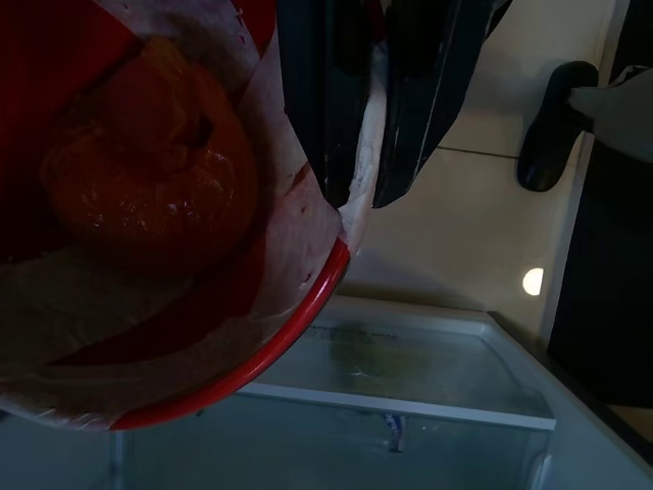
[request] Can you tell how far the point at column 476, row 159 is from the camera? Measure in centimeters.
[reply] 63.8 cm.
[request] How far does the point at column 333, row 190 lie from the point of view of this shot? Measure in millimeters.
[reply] 82 mm.
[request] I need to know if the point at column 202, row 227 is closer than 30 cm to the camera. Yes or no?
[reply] Yes.
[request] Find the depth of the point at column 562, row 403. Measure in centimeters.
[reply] 40.5 cm.
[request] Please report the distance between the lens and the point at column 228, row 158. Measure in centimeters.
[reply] 19.5 cm.
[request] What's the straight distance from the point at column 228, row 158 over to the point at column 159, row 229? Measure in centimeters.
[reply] 4.6 cm.
